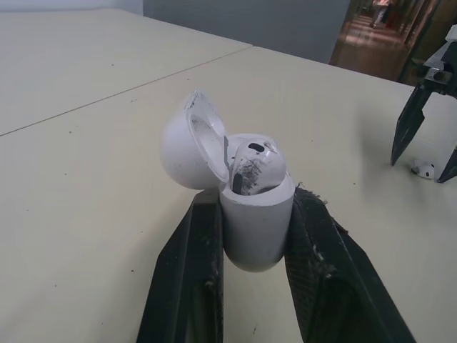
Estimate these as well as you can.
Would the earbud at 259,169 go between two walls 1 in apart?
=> yes
